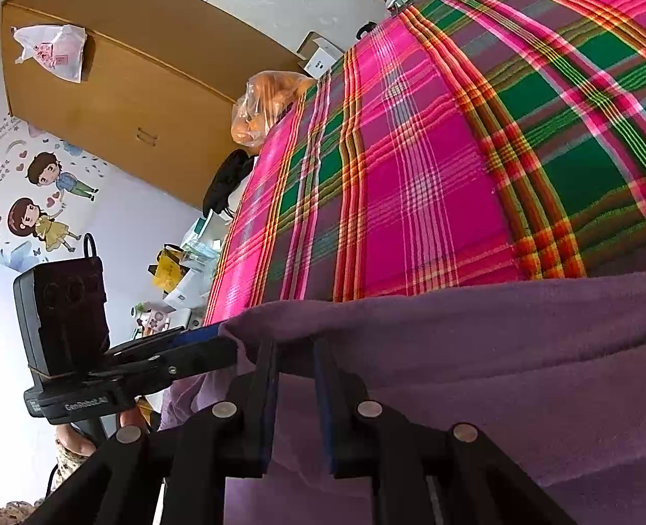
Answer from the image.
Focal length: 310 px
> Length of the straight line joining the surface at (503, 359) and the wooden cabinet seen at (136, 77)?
The 3D distance between the surface at (503, 359) and the wooden cabinet seen at (136, 77) comes to 50.7 inches.
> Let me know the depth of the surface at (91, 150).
Judging by eye, the surface at (91, 150) is 49.4 inches from the camera.
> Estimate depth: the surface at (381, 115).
The camera is separated from the surface at (381, 115) by 10.9 inches.
